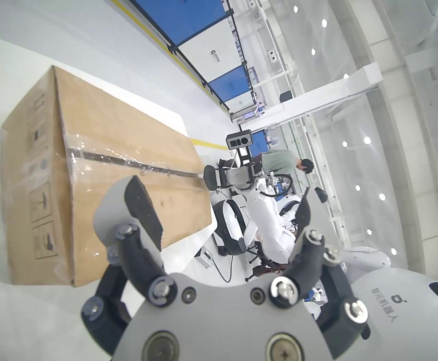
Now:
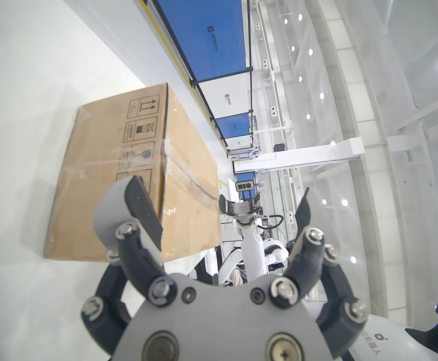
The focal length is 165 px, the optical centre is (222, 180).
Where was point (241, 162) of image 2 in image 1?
[247, 123]
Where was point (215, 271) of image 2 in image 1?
[240, 235]
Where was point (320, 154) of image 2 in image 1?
[333, 92]
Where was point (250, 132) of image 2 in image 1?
[250, 87]
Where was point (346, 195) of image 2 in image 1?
[367, 132]
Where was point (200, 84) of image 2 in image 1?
[180, 47]
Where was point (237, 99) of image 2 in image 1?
[225, 53]
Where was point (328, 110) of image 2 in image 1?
[333, 38]
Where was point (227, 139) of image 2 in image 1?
[227, 102]
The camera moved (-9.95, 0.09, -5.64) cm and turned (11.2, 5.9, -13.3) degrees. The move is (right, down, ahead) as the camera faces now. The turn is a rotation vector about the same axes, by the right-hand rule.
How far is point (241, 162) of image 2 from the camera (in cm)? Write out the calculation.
Match in image 1: (247, 123)
Lens distortion: small
Without the rotation = (247, 123) rotated by (-11.2, -5.9, 13.3) degrees = (237, 162)
Disparity in x = 237 − 241 = -4 px, too small to triangulate
Depth ≈ 654.7 cm
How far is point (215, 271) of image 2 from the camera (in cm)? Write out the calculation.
Match in image 1: (240, 235)
Lens distortion: small
Without the rotation = (240, 235) rotated by (-11.2, -5.9, 13.3) degrees = (206, 274)
Disparity in x = 206 − 215 = -9 px, too small to triangulate
Depth ≈ 193.8 cm
